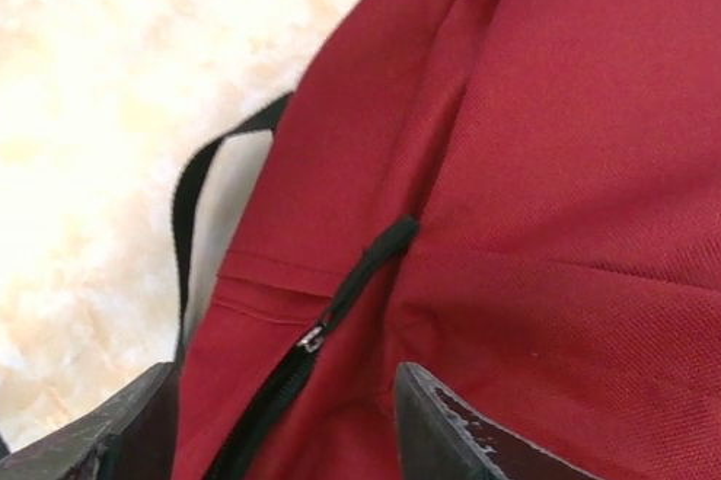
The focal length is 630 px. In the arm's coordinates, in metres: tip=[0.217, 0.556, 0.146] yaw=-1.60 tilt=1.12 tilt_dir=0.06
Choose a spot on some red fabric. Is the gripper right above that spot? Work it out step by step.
Red fabric: pixel (676, 224)
Spot straight below the gripper: (317, 392)
Offset right in the image ≈ 0.098 m
Offset up in the image ≈ 0.038 m
Image right, in the arm's axes = (cos(yaw), sin(yaw)) = (cos(-1.60), sin(-1.60)) = (-0.029, -1.000)
Image up, in the arm's axes = (-sin(yaw), cos(yaw)) = (1.000, -0.029)
Move = offset right × image right + offset up × image up = 0.098 × (-0.029, -1.000) + 0.038 × (1.000, -0.029) = (0.035, -0.099) m
New position = tip + move = (0.217, 0.556) + (0.035, -0.099) = (0.252, 0.457) m
Distance to move = √(0.035² + (-0.099)²) = 0.105 m
Lined up (within 0.02 m)? 0.105 ≥ 0.02, so no
